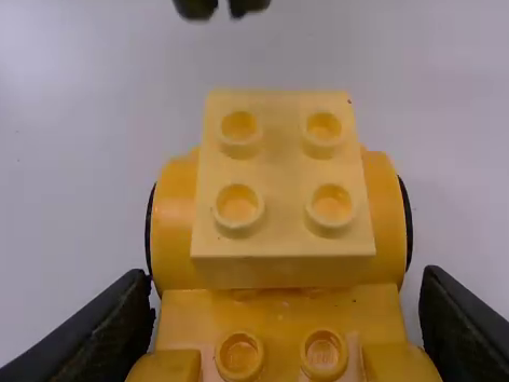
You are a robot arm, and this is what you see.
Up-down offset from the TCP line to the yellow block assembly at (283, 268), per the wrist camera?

Up by 16 mm

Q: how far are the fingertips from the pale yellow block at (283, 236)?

25 mm

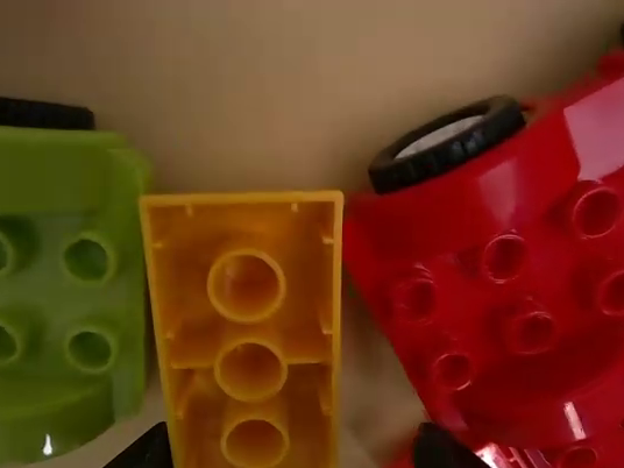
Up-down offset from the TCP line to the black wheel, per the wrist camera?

Up by 60 mm

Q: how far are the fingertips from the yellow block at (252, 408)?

15 mm

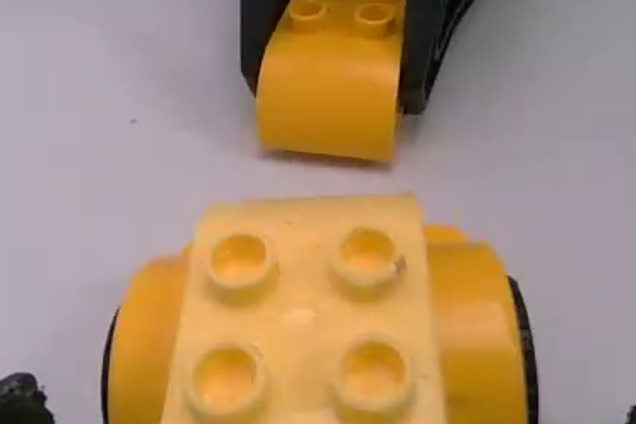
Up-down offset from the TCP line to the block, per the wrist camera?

Up by 22 mm

